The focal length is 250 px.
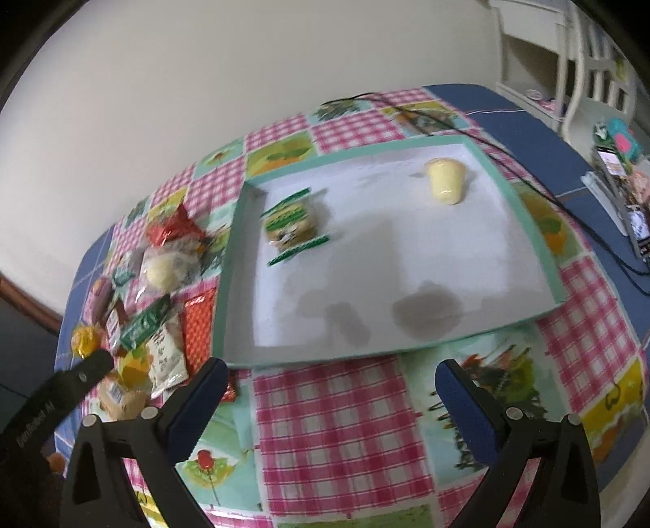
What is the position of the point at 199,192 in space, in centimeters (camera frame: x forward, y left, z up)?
(37.0, 22.6, 16.2)

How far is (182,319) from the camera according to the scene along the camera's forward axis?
253 millimetres

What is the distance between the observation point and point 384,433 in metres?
0.15

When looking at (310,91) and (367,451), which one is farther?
(310,91)

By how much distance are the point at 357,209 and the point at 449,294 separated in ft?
0.43

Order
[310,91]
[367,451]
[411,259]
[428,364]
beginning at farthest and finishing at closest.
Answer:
[310,91], [411,259], [428,364], [367,451]

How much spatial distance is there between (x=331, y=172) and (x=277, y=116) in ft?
0.88

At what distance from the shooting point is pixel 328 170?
287 millimetres

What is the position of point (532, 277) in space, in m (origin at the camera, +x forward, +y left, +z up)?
(0.168, -0.180, 0.008)

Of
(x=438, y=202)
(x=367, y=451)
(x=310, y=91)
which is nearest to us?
(x=367, y=451)

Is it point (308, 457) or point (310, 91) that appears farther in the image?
point (310, 91)

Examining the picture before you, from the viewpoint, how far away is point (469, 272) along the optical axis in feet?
0.62

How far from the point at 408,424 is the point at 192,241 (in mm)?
321

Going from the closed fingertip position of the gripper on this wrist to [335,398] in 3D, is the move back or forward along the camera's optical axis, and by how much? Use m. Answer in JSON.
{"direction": "forward", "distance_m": 0.047}

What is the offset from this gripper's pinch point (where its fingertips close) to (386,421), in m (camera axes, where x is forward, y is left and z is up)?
(0.027, -0.039, -0.059)

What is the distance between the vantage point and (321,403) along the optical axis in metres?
0.18

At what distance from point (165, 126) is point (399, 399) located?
0.61 meters

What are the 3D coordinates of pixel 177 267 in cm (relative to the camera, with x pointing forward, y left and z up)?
(25.7, 18.0, 2.3)

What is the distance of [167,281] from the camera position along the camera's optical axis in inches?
10.11

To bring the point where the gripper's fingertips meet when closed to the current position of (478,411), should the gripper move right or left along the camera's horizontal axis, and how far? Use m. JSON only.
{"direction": "right", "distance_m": 0.049}

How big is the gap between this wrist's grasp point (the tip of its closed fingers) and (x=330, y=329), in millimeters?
73

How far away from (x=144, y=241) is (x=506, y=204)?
0.55 meters

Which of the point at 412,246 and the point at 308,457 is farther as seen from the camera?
the point at 412,246

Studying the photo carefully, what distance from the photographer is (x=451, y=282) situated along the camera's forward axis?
0.19 metres

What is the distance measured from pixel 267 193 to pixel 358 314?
0.21 meters

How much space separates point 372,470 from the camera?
0.14 m

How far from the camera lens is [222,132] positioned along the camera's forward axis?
1.363ft
